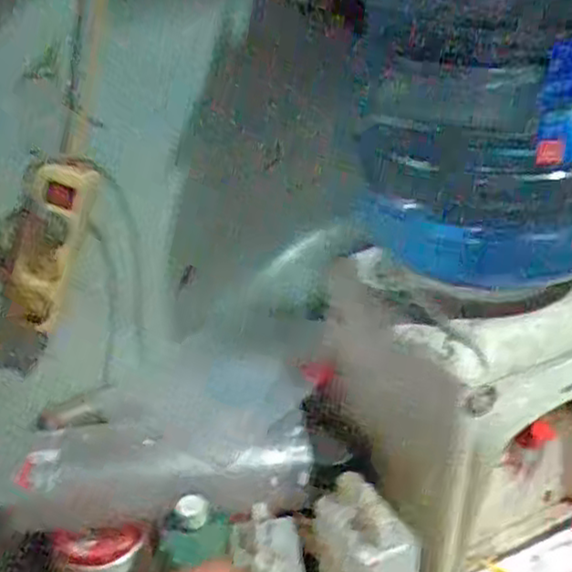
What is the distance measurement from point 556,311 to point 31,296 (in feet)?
1.754

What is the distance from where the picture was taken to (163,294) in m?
0.826

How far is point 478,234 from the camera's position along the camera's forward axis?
645mm

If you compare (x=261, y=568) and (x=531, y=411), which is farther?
(x=531, y=411)

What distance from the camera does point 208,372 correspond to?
84.8cm

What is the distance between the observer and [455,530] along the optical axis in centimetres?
80.7

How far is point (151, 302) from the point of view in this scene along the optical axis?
82.8cm

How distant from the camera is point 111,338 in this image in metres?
0.831

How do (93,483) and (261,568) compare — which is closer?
(261,568)

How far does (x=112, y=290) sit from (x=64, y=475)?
20.9 centimetres

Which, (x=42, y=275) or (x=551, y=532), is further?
(x=551, y=532)

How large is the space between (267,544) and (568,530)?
0.407 metres

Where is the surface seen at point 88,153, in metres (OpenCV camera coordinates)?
(-0.207, -0.138, 0.754)

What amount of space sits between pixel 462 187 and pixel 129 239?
36.6 cm

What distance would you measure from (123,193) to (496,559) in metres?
0.589

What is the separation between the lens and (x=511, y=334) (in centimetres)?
66.4

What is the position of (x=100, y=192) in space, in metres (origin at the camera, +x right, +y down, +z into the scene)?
(-0.196, -0.098, 0.760)

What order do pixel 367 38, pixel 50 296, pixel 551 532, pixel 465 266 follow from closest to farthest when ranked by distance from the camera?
pixel 367 38
pixel 465 266
pixel 50 296
pixel 551 532

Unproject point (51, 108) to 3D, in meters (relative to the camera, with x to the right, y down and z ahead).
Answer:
(-0.236, -0.179, 0.726)

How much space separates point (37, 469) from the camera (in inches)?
28.52

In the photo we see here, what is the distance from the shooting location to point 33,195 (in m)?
0.716

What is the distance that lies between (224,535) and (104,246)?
0.337 metres

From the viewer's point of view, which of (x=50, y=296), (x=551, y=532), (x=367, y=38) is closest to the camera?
(x=367, y=38)
